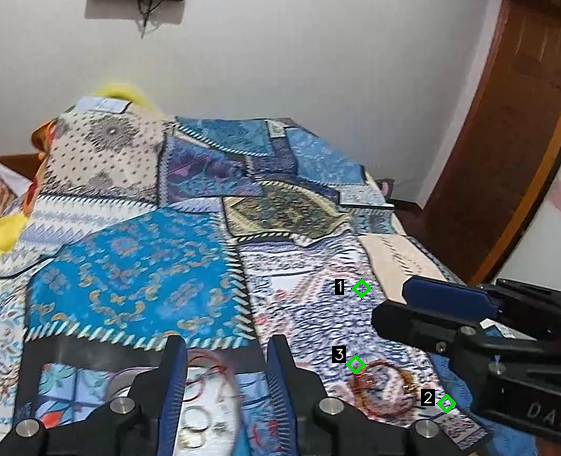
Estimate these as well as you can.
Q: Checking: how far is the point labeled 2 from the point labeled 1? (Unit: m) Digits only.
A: 0.150
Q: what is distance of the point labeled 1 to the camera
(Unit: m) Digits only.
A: 0.331
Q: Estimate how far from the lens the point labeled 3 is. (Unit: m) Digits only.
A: 0.249
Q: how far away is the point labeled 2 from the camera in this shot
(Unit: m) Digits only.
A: 0.236
